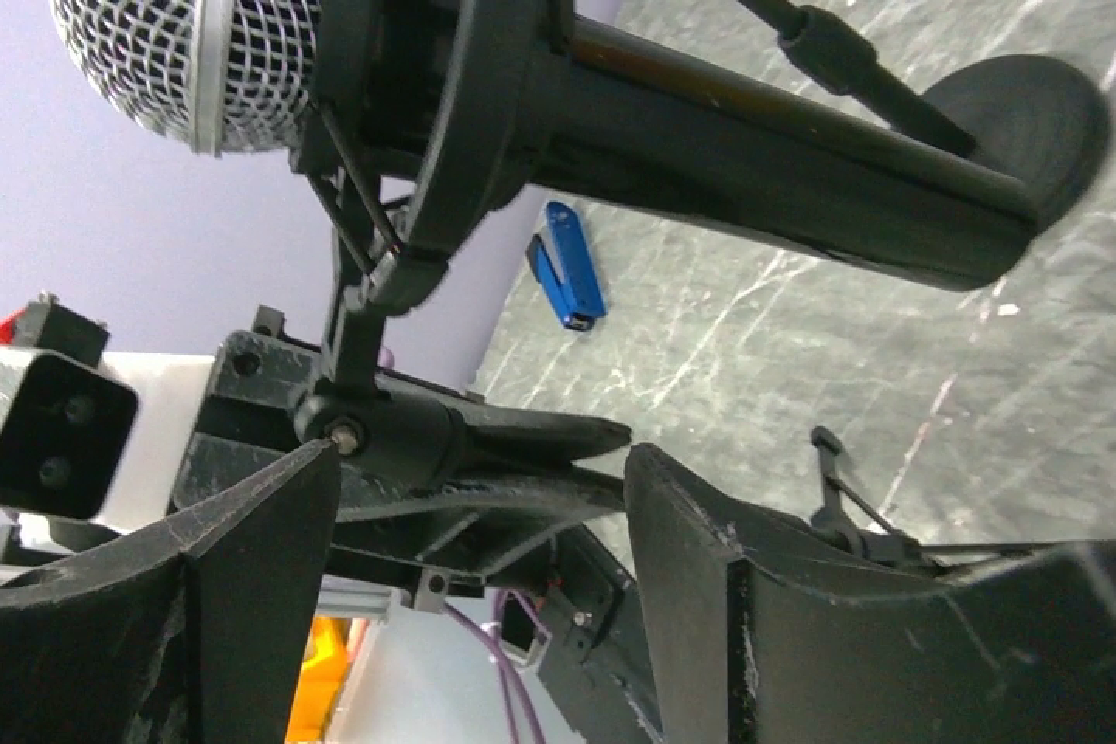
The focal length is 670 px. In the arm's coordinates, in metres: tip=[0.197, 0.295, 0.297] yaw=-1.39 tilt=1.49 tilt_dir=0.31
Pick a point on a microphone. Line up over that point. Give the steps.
Microphone: at (493, 96)
Going straight down, the gripper lands at: (1086, 602)
Gap right in the image ≈ 0.061 m (as if seen from straight overhead; perspective puts the point's pixel left of the landing spot)
Gap up in the image ≈ 0.029 m
Image right, in the arm's axes = (cos(yaw), sin(yaw)) = (cos(-1.39), sin(-1.39)) = (0.180, -0.984)
Image up, in the arm's axes = (-sin(yaw), cos(yaw)) = (0.984, 0.180)
Move = gap right · image right + gap up · image up = 0.061 · (0.180, -0.984) + 0.029 · (0.984, 0.180) = (0.040, -0.055) m
New position = tip + move = (0.197, 0.295) + (0.040, -0.055) = (0.237, 0.240) m
Distance to move = √(0.040² + (-0.055)²) = 0.068 m
Lined up already (within 0.02 m)? 0.068 ≥ 0.02, so no
